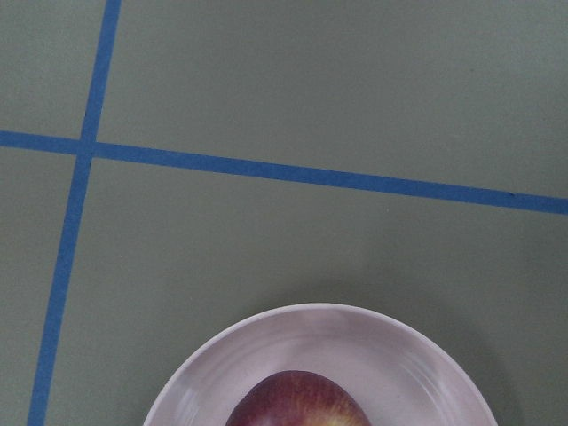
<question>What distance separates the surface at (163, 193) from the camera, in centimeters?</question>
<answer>25.7cm</answer>
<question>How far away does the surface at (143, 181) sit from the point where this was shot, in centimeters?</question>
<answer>25.8cm</answer>
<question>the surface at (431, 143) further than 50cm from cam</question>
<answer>No</answer>
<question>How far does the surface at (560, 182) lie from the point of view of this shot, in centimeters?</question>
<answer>25.7cm</answer>
